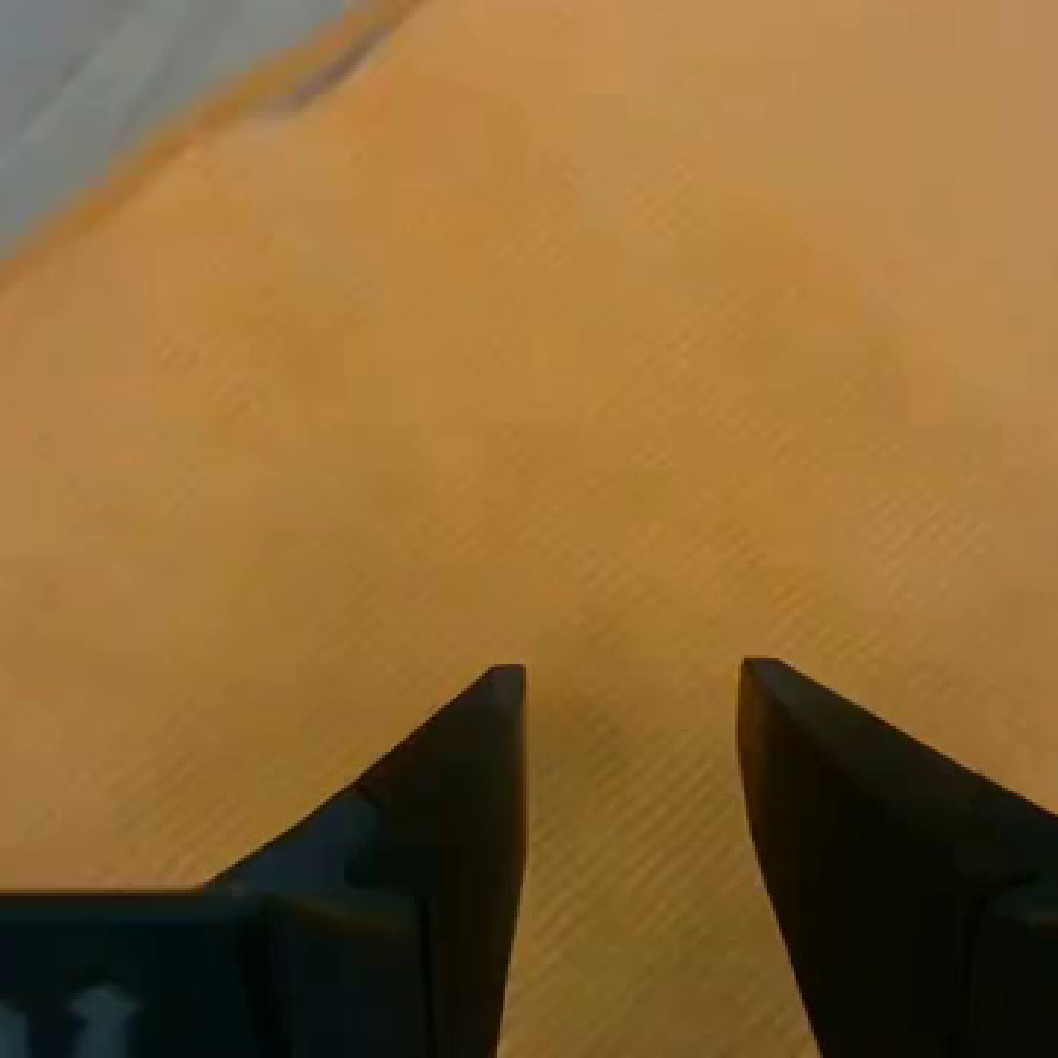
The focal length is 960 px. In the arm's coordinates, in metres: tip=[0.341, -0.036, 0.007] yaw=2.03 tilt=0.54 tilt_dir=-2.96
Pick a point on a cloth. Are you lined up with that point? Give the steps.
Cloth: at (862, 339)
Spot straight below the gripper: (597, 705)
Error right in the image ~ 0.039 m
Error up in the image ~ 0.052 m
Image right, in the arm's axes = (cos(yaw), sin(yaw)) = (cos(2.03), sin(2.03)) = (-0.443, 0.896)
Image up, in the arm's axes = (-sin(yaw), cos(yaw)) = (-0.896, -0.443)
Move = error right * image right + error up * image up = 0.039 * (-0.443, 0.896) + 0.052 * (-0.896, -0.443) = (-0.064, 0.012) m
New position = tip + move = (0.341, -0.036) + (-0.064, 0.012) = (0.277, -0.024) m
Length of the move = sqrt((-0.064)**2 + 0.012**2) = 0.065 m
Lined up (within 0.02 m)? 0.065 >= 0.02, so no
